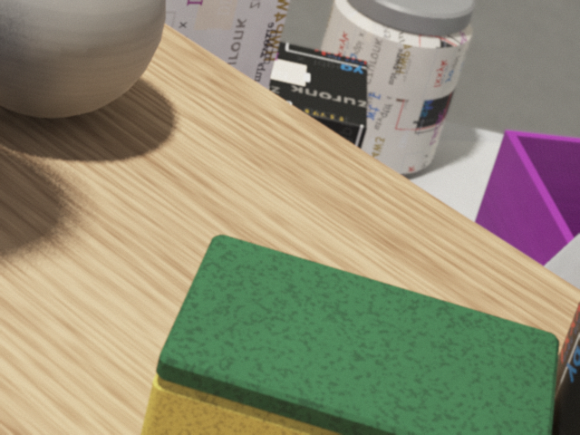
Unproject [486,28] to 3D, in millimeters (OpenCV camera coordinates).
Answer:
(356, -343, 3161)

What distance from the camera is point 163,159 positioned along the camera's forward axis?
516mm

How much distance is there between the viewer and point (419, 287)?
48.8 cm

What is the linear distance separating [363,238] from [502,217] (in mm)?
408

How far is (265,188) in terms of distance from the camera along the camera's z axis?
51.5 cm

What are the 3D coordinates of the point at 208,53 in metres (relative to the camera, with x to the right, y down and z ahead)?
(-0.027, -0.055, 0.581)

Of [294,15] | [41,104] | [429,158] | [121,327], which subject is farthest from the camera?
[294,15]

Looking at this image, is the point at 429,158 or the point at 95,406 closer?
the point at 95,406

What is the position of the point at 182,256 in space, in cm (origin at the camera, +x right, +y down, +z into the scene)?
(-2.9, 1.1, 47.4)

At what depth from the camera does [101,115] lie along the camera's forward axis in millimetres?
529

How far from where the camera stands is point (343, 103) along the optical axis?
899mm

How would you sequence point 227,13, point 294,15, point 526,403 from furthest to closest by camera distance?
point 294,15
point 227,13
point 526,403

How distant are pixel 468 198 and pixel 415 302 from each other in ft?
2.250

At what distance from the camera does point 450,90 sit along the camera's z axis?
3.512 feet

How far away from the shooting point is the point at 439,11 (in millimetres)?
1032

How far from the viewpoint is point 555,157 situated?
918 millimetres

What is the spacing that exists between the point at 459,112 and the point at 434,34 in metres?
1.826

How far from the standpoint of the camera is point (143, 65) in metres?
0.505

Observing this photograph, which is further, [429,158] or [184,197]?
[429,158]

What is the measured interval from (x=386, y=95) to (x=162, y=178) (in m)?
0.554

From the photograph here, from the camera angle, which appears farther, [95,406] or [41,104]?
[41,104]

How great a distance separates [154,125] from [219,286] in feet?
0.480
